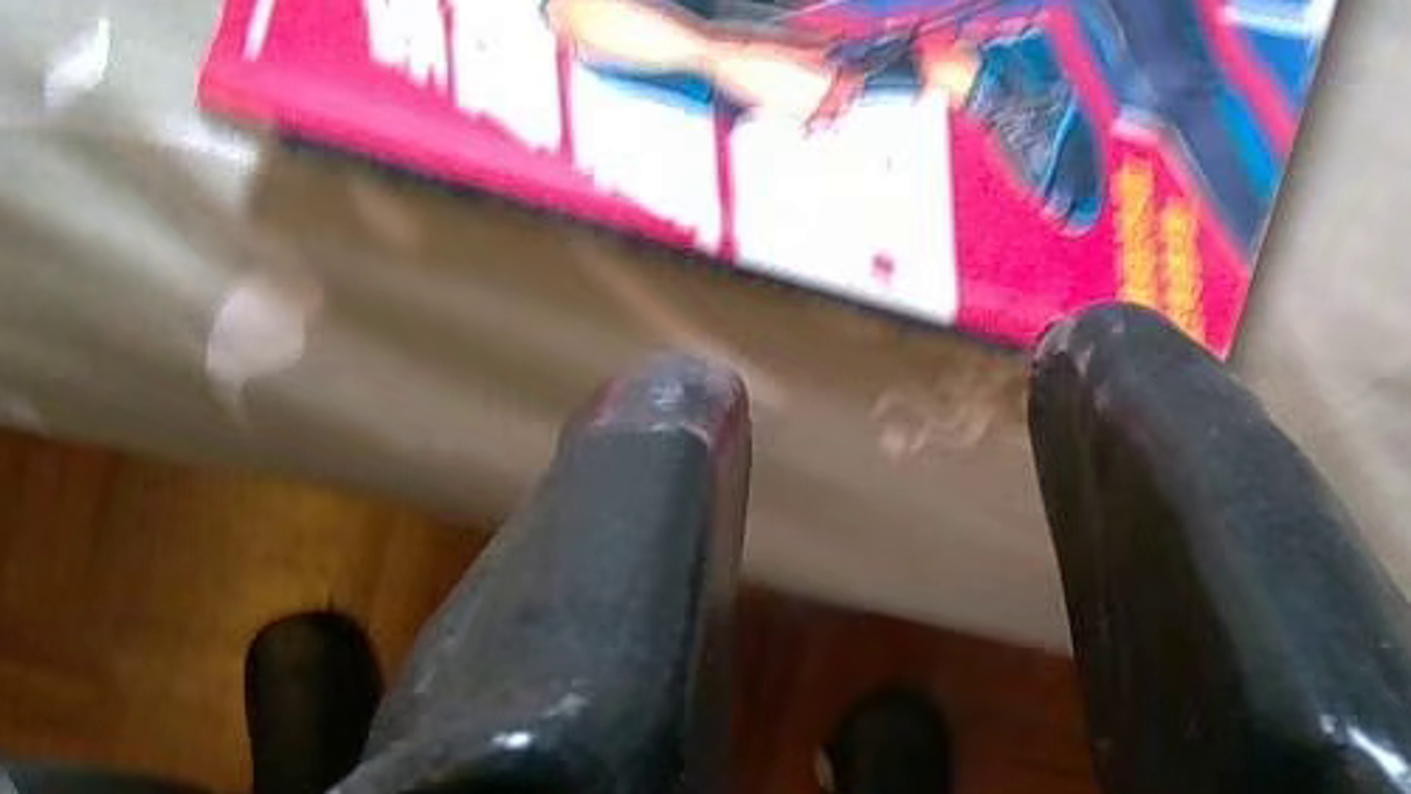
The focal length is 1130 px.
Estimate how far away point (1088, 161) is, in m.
0.23
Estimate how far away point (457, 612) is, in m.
0.07
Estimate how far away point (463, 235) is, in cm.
23.9
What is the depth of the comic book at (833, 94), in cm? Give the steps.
Real span ~ 22.7 cm
Edges: (204, 94), (1305, 94)
Span in pixels = 1305 - 204 = 1101 px
Distance from the camera = focal length * real span / span in pixels = 1130 * 22.7 / 1101 = 23.3 cm
